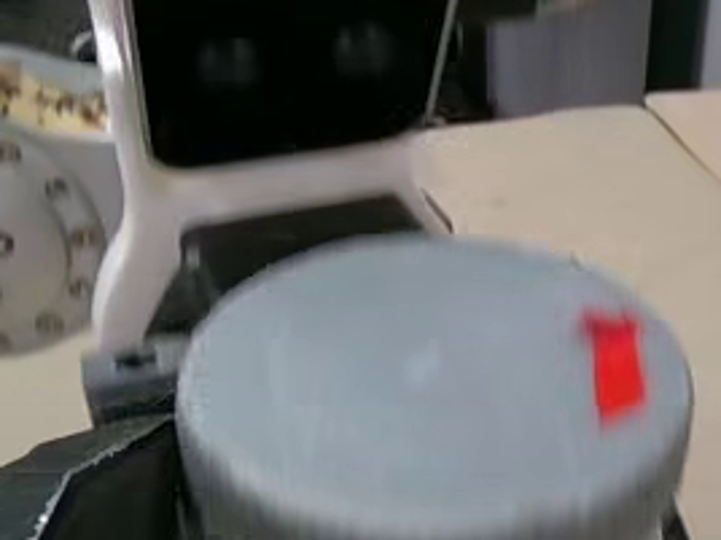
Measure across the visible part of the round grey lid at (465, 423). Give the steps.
Real size ≈ 4.3 cm
Edges: (178, 423), (687, 423)
Apparent size = 687 − 178 = 509 px
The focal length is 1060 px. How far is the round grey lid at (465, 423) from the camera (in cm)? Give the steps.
Distance = focal length × real size / apparent size = 1060 × 4.3 / 509 = 9.0 cm
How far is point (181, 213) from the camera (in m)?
0.15
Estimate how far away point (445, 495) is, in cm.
8.1
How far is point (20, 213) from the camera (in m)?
0.19
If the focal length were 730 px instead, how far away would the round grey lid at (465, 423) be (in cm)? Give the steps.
Distance = focal length × real size / apparent size = 730 × 4.3 / 509 = 6.2 cm
